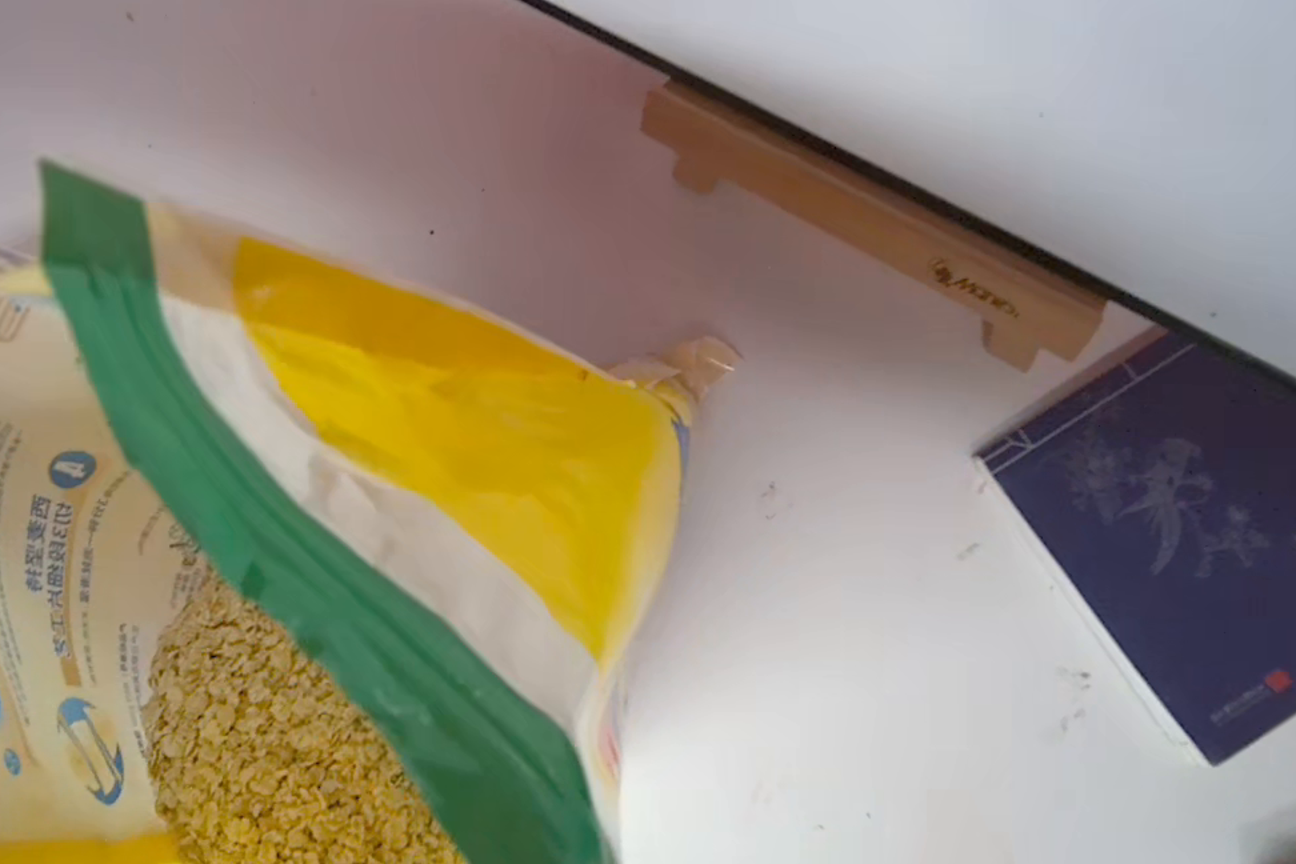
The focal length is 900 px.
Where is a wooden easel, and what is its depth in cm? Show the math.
Position in the image: (1043, 316)
Edge pixels: (642, 116), (1084, 345)
Span in pixels = sqrt((1084 - 642)^2 + (345 - 116)^2) = 498 px
Physical span ≈ 18.9 cm
Distance from the camera = focal length * physical span / span in pixels = 900 * 18.9 / 498 = 34.2 cm
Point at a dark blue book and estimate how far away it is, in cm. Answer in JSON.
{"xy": [1256, 543], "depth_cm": 33.5}
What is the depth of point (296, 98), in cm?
46.7
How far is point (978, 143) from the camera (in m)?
0.322
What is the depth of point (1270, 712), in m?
0.318
